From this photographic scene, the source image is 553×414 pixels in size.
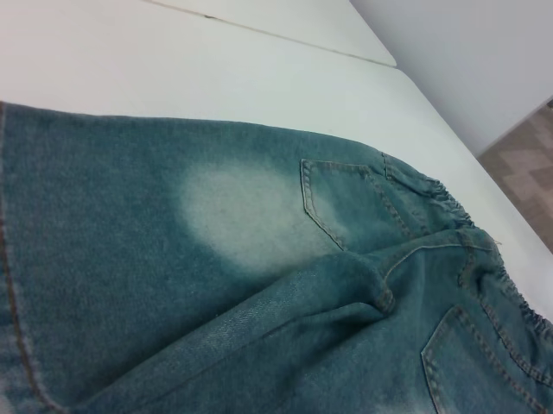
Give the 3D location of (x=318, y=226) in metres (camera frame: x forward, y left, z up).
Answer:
(0.407, -0.037, -0.013)

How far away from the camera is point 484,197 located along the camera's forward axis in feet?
2.443

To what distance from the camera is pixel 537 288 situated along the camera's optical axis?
25.56 inches

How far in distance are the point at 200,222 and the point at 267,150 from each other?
120mm

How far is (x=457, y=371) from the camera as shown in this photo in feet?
1.300

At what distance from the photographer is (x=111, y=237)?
27.4cm

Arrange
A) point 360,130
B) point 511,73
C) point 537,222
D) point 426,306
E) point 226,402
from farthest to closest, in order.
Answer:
1. point 537,222
2. point 511,73
3. point 360,130
4. point 426,306
5. point 226,402

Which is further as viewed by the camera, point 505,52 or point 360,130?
point 505,52

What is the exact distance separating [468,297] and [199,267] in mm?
282

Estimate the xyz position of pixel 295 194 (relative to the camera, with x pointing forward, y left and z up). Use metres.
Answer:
(0.415, -0.019, 0.012)

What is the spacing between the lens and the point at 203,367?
23.5cm

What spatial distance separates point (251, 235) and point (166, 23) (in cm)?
23.0

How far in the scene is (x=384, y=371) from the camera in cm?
32.7

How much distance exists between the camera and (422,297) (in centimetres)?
38.0

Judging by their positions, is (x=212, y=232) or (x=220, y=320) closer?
(x=220, y=320)

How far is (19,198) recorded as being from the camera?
0.253 m

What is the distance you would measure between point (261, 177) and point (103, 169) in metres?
0.133

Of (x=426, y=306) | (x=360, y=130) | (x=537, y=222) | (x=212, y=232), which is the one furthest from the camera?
(x=537, y=222)

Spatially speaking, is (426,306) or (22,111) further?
(426,306)

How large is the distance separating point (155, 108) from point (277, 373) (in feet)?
0.678

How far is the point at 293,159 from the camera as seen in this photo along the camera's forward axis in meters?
0.443

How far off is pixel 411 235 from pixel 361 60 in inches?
14.92

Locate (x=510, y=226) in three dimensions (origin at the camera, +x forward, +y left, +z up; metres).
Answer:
(0.738, -0.332, -0.023)
